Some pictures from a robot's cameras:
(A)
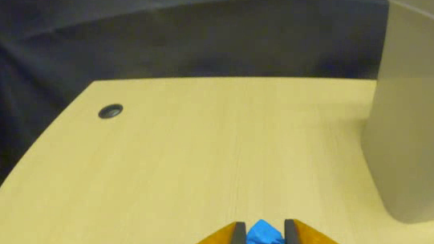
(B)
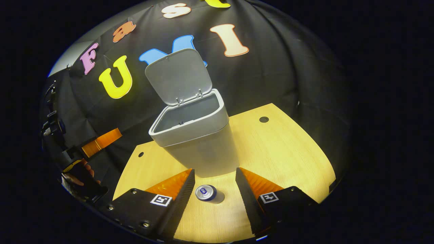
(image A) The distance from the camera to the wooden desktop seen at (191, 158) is 42 cm.
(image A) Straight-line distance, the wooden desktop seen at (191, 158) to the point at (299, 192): 18 cm.
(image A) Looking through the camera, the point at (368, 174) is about 34 cm away.
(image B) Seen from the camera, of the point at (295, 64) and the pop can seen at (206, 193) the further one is the point at (295, 64).
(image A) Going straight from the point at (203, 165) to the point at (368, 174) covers 26 cm.
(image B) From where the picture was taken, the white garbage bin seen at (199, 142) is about 25 cm away.
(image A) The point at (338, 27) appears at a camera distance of 57 cm.
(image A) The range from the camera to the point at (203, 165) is 40 cm.
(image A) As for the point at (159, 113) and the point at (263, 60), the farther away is the point at (263, 60).
